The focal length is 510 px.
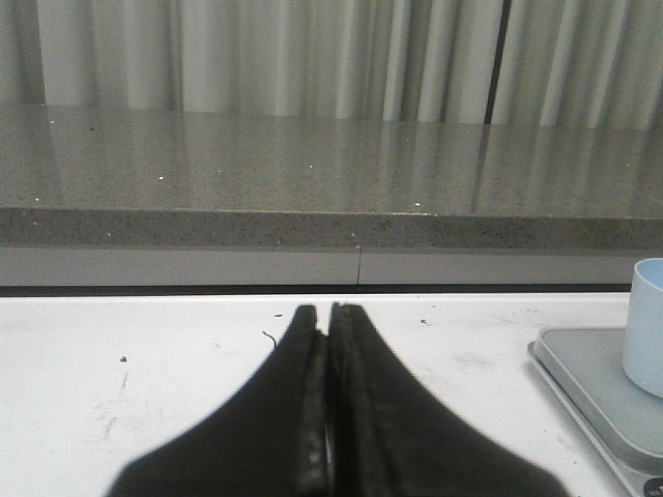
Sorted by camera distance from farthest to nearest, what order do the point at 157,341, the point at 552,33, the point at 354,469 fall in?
1. the point at 552,33
2. the point at 157,341
3. the point at 354,469

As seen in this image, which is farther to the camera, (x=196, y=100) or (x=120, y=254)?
(x=196, y=100)

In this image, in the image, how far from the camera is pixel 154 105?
1.09 m

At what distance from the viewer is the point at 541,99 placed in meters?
1.19

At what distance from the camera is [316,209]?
531mm

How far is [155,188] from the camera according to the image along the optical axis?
1.860ft

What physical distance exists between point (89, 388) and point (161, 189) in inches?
9.42

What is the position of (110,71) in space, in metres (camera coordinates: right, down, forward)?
(-0.462, -0.320, 1.065)

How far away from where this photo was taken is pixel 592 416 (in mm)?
353

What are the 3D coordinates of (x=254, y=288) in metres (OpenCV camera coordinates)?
(-0.086, 0.069, 0.560)

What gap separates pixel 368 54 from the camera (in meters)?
1.12

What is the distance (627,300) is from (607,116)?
820 mm

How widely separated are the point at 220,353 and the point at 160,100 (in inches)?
31.49

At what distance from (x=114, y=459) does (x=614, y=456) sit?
1.060 feet

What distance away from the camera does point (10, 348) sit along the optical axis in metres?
0.44

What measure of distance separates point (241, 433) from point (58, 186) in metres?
0.57

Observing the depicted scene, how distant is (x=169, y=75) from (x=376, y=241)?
76.1cm

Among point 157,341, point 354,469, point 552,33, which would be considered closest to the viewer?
point 354,469

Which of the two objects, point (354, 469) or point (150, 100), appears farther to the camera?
point (150, 100)

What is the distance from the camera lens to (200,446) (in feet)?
0.20

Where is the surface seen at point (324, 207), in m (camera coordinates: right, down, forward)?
(-0.008, -0.019, 0.540)

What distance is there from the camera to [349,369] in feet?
0.29

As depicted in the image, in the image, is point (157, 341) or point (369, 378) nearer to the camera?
point (369, 378)
